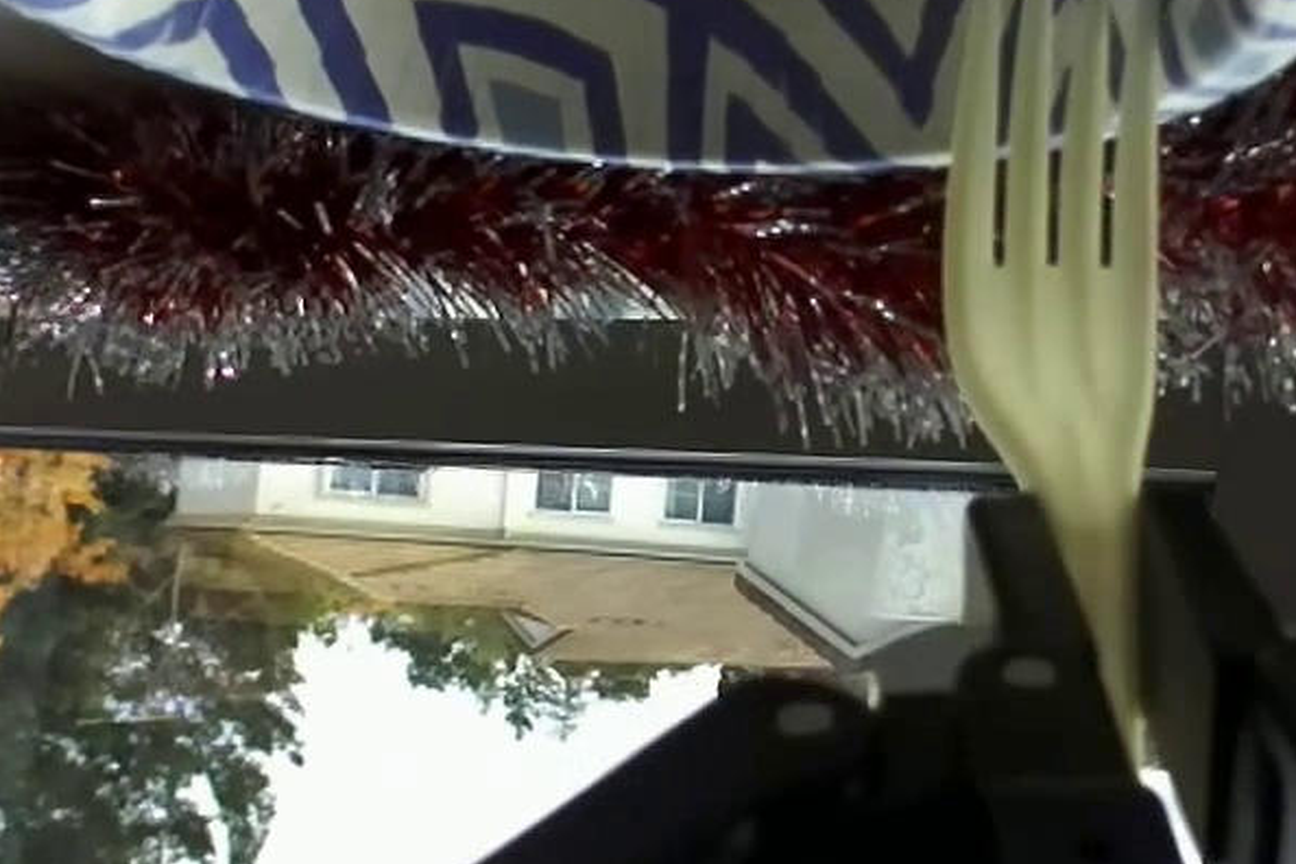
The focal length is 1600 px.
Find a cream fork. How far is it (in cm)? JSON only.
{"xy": [1057, 324], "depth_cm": 17.4}
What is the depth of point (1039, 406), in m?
0.171
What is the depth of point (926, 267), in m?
0.286
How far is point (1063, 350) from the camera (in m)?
0.173
